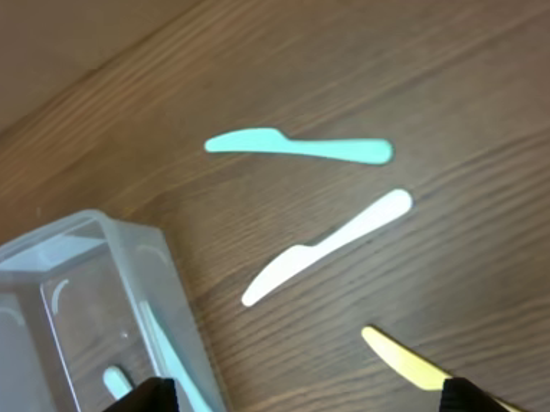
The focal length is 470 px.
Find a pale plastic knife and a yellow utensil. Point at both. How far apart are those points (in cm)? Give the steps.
Pale plastic knife: pixel (392, 206), depth ≈ 39.9 cm
Yellow utensil: pixel (416, 370), depth ≈ 39.0 cm
Gap across the image ≈ 13.9 cm
Depth gap = 39.9 − 39.0 = 0.9 cm
Distance = √(gap across the image² + depth gap²) = √(13.9² + 0.9²) = 13.9 cm
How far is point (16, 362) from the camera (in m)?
0.460
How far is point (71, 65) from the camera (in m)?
0.470
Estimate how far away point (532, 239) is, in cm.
37.0
